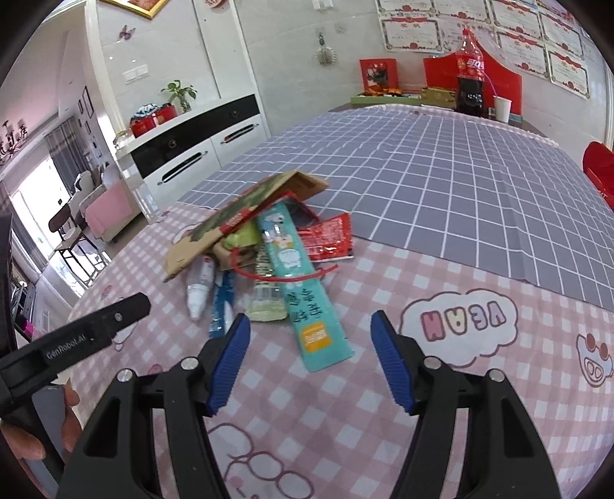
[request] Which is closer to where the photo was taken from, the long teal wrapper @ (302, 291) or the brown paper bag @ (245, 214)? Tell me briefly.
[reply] It's the long teal wrapper.
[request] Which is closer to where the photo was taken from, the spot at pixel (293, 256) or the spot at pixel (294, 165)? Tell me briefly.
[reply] It's the spot at pixel (293, 256).
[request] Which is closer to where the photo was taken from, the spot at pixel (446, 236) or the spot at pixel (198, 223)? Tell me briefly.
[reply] It's the spot at pixel (446, 236).
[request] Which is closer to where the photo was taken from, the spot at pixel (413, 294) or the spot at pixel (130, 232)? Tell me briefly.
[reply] It's the spot at pixel (413, 294).
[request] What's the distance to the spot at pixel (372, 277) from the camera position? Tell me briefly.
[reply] It's roughly 181 mm from the lens.
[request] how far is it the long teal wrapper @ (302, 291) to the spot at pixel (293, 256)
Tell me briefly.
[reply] Roughly 30 mm in a straight line.
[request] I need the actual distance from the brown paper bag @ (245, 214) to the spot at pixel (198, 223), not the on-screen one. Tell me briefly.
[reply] ~152 mm
